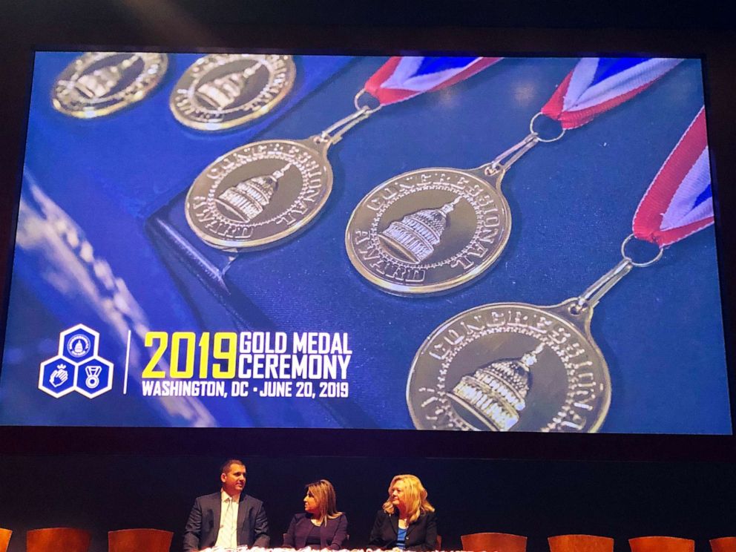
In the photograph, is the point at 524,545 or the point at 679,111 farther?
the point at 679,111

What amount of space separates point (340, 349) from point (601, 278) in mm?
1636

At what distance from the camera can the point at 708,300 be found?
18.5 ft

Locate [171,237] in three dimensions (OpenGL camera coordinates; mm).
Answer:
(-1215, 241, -5793)

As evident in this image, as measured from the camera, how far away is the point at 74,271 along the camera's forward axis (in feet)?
18.7

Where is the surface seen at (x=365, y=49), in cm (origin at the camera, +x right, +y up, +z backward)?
(-2, 149, -617)

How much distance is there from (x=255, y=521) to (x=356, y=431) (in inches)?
30.7

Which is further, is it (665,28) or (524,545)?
(665,28)

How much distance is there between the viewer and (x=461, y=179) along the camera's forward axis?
587cm

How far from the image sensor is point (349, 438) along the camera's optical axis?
546 centimetres

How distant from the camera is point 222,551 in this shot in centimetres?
324

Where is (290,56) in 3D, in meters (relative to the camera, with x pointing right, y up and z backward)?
(-0.51, 1.45, -6.17)

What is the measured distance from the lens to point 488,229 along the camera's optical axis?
5773 millimetres

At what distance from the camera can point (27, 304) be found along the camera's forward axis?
5668mm

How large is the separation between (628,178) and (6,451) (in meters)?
4.11

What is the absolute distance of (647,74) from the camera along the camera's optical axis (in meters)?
6.05

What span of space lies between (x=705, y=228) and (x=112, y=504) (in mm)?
4008

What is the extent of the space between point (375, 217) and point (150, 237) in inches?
55.1

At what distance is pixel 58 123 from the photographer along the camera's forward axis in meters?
6.00

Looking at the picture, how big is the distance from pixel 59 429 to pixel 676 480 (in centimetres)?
368
